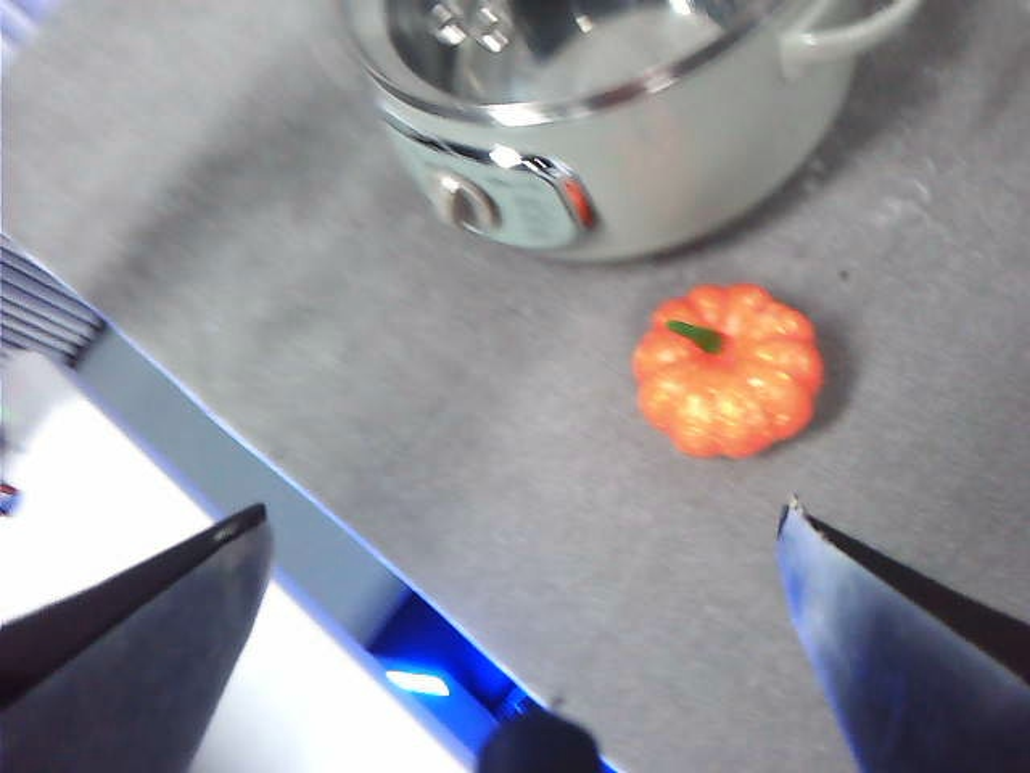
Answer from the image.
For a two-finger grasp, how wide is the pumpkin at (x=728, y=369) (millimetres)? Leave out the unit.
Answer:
81
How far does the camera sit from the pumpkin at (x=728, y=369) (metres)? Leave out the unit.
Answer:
0.314
